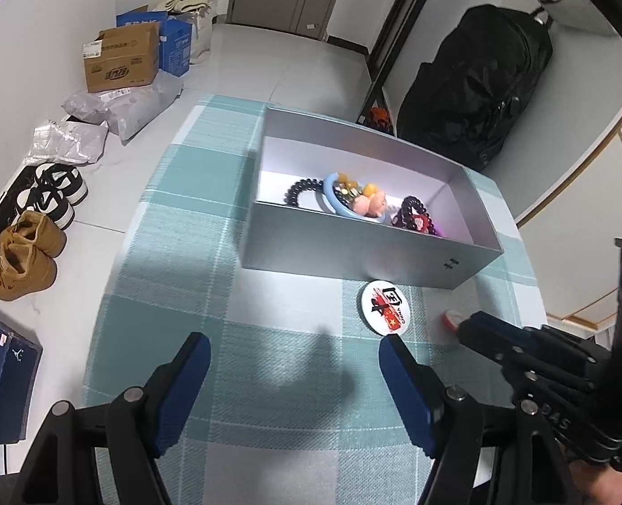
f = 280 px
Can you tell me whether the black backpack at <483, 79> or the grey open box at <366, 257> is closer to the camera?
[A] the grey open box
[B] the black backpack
[A]

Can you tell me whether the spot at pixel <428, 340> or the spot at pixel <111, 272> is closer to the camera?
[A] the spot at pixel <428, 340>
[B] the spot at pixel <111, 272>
[B]

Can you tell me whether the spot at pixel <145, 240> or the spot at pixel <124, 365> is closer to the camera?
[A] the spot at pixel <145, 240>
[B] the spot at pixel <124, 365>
[B]

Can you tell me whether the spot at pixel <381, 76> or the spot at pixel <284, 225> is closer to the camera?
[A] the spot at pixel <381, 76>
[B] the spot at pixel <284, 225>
[B]

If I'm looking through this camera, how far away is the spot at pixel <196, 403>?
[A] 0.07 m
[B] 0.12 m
[B]

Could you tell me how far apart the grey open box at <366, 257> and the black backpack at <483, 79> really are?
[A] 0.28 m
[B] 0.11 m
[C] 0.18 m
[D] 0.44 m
[D]

